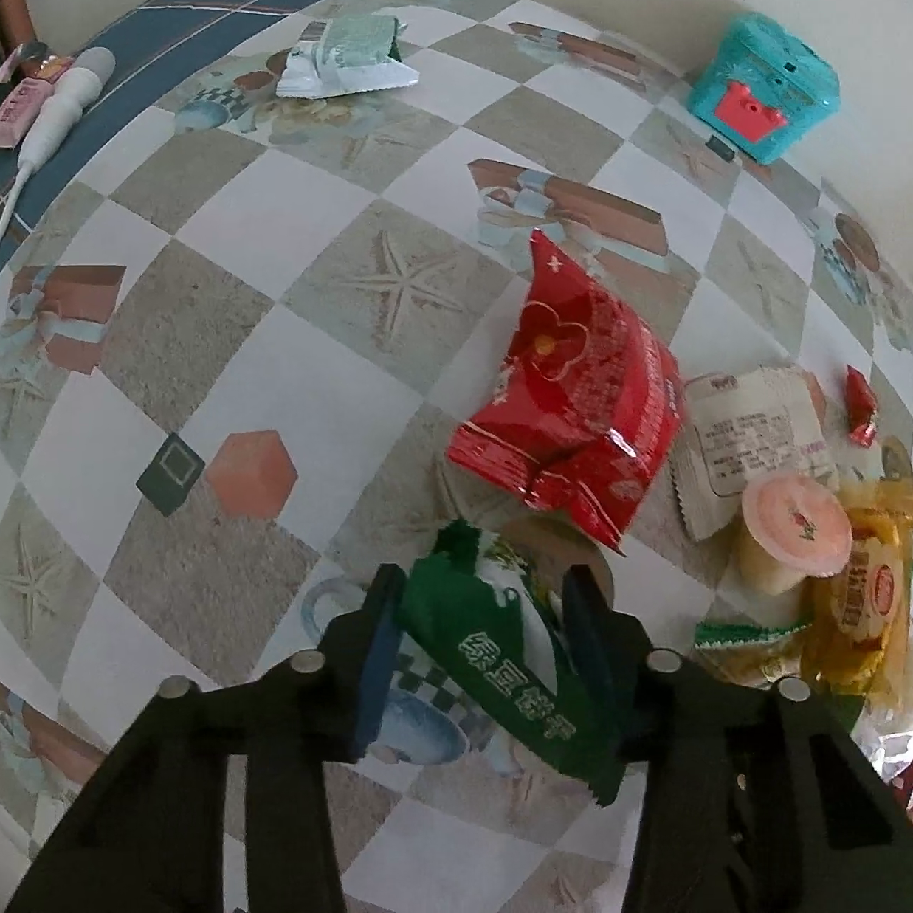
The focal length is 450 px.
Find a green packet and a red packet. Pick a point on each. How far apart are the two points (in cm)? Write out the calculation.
Green packet: pixel (475, 607), depth ~ 9.9 cm
Red packet: pixel (582, 418), depth ~ 11.5 cm
Difference across the image ~ 5.2 cm
Depth difference = 11.5 - 9.9 = 1.6 cm
Distance = sqrt(difference across the image**2 + depth difference**2) = sqrt(5.2**2 + 1.6**2) = 5.4 cm
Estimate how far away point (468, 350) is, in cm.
15.4
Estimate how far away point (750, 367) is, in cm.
17.5
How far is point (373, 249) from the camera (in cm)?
15.4
